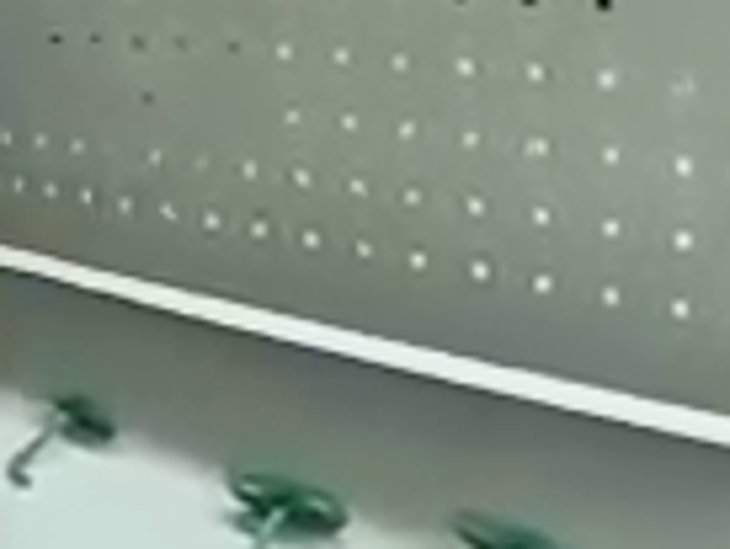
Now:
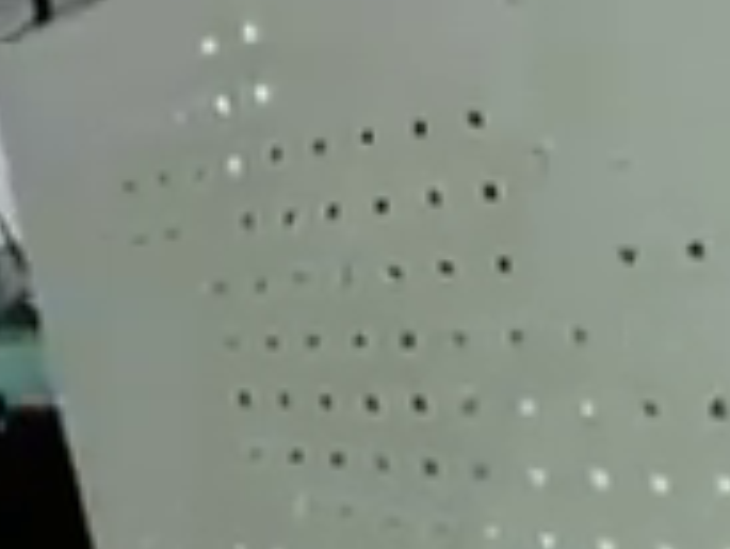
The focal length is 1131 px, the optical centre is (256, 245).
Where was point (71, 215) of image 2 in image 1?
out of view
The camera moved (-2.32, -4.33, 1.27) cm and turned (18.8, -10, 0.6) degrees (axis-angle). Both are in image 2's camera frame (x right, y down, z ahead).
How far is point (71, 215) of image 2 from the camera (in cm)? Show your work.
Same point in image 1: out of view, so can't triangulate
Depth ≈ 58.5 cm
